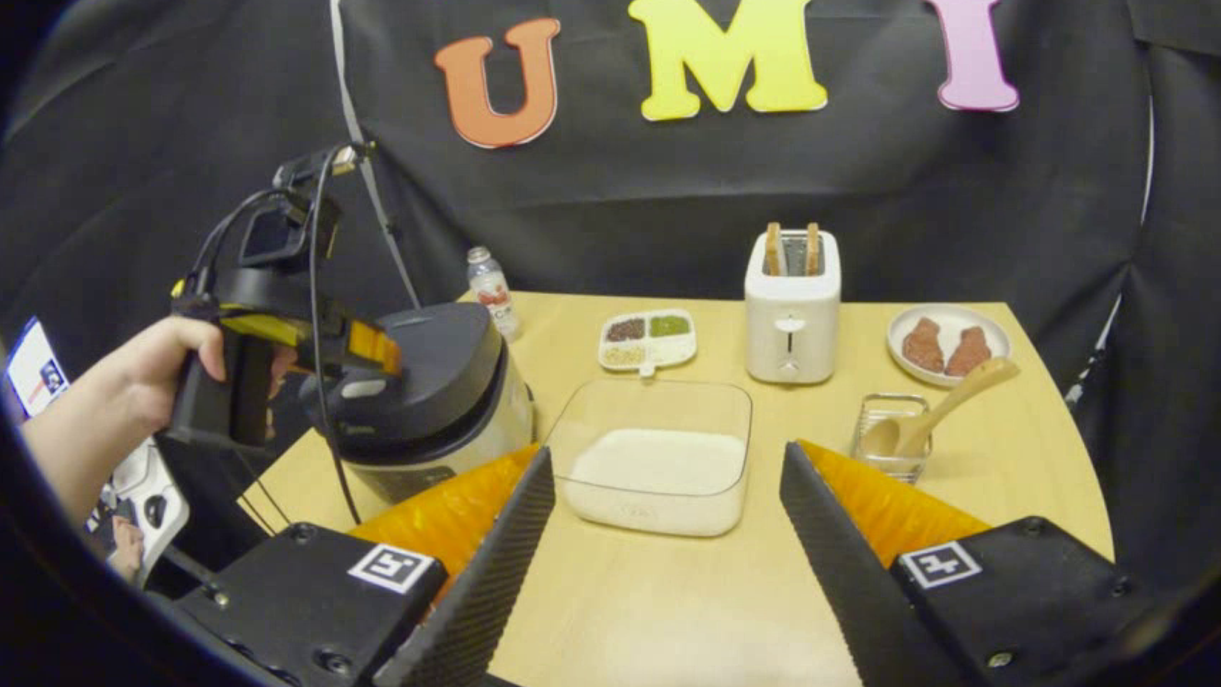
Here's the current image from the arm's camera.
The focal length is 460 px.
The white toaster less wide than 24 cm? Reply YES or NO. YES.
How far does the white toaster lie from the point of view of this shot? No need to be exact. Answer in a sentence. Along the camera's viewing axis, the white toaster is 56 cm out.
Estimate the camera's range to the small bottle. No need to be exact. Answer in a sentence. The z-distance from the camera to the small bottle is 77 cm.
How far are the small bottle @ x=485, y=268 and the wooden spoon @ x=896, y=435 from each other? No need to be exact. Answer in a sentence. The real-world distance between the small bottle @ x=485, y=268 and the wooden spoon @ x=896, y=435 is approximately 70 cm.
